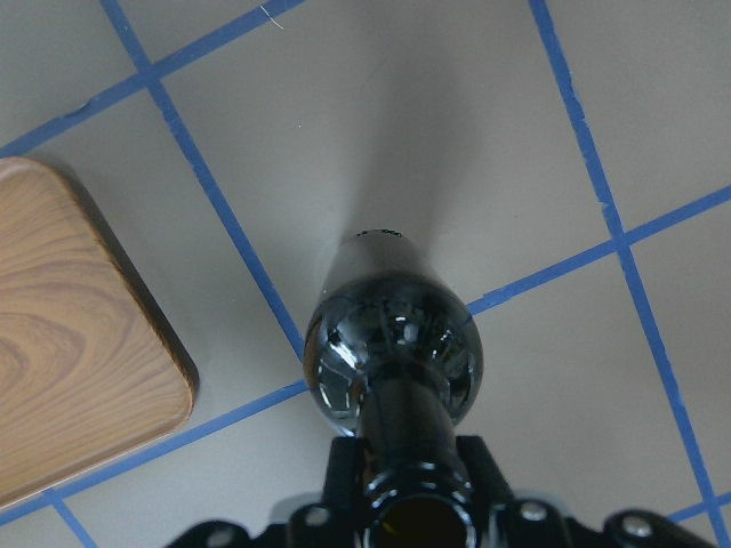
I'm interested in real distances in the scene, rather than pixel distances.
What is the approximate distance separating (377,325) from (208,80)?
22.2 centimetres

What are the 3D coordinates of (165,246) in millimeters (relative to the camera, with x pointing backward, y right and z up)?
(-374, -143, 20)

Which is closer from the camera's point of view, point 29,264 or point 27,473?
point 29,264

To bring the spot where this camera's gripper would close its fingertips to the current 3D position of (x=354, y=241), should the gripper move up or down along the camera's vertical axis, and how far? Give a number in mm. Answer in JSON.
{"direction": "up", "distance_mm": 79}

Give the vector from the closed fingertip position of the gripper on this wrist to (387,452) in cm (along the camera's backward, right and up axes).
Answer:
(0.9, -0.6, 0.7)

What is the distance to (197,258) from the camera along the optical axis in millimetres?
377

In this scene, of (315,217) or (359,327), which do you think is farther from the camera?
(315,217)

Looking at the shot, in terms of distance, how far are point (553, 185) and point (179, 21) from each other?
0.267 metres

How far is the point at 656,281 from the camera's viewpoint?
0.388m

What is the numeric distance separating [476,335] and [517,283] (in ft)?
0.535

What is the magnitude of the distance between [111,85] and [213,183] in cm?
8.8

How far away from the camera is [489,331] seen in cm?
39.6

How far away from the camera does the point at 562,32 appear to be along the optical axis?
0.340 metres

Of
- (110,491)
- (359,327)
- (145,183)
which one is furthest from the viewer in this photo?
(110,491)

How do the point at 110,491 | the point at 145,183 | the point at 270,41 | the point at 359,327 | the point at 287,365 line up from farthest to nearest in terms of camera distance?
the point at 110,491, the point at 287,365, the point at 145,183, the point at 270,41, the point at 359,327

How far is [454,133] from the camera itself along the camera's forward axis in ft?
1.168

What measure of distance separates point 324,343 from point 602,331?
263 millimetres

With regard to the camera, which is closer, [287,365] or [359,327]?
[359,327]

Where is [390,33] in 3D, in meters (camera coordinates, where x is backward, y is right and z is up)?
(-0.339, 0.014, 0.153)

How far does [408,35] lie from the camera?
0.339m

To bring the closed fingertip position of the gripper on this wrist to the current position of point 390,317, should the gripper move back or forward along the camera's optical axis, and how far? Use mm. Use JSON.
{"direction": "forward", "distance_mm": 58}

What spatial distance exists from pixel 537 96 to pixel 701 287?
0.188m

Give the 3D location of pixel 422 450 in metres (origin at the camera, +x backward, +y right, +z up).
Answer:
(-0.149, 0.015, -0.050)

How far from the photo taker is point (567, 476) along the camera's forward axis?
433 mm

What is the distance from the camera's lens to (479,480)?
0.437 ft

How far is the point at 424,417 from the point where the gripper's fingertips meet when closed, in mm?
16

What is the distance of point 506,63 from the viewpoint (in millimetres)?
344
